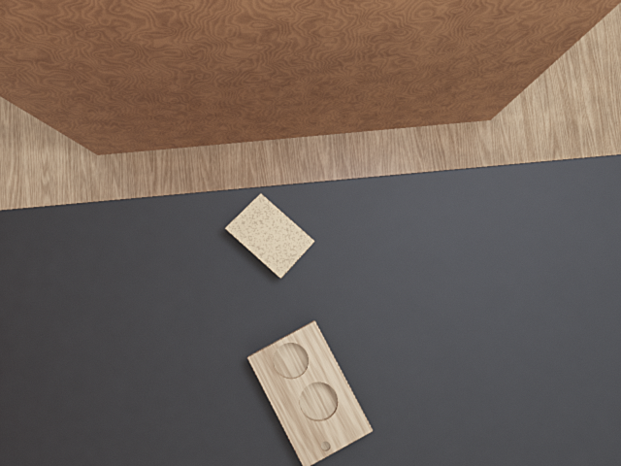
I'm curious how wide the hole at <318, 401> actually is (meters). 0.045m
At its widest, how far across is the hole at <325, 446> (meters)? 0.011m
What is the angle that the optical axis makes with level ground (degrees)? 85 deg
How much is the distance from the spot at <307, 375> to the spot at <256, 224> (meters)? 0.188m
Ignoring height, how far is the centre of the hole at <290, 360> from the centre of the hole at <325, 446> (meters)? 0.105m
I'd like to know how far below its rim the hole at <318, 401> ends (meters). 0.009m
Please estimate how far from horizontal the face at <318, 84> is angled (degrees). 90 deg
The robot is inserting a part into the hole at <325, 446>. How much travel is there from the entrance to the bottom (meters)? 0.005m
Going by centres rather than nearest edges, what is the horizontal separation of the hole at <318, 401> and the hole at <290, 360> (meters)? 0.057m
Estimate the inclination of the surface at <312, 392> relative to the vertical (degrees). 90 deg
